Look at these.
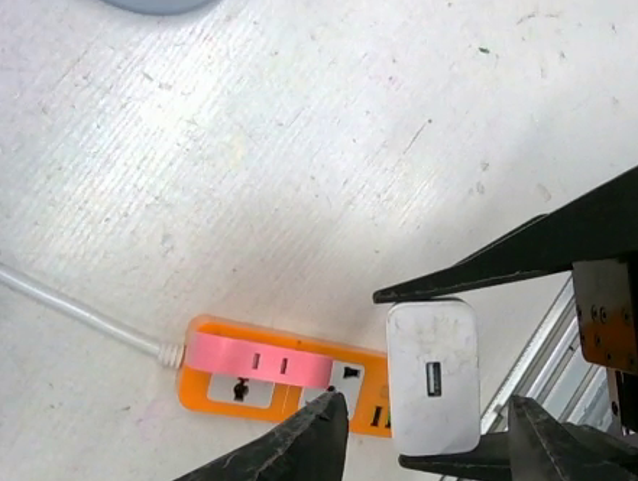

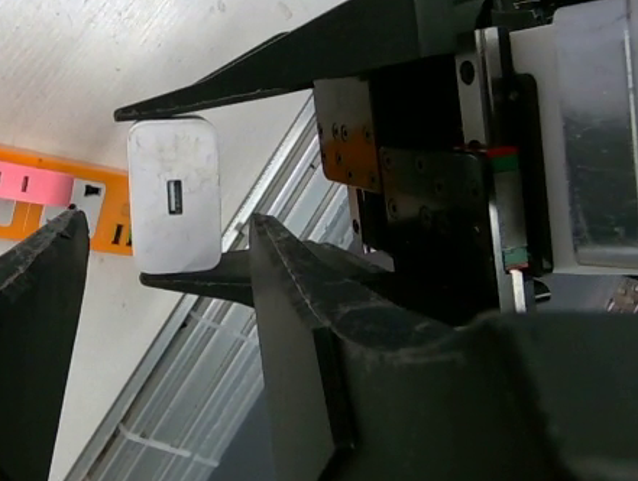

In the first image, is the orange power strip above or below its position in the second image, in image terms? below
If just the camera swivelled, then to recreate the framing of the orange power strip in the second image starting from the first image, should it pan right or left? right
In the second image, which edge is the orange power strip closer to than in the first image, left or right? left
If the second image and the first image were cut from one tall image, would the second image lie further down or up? down
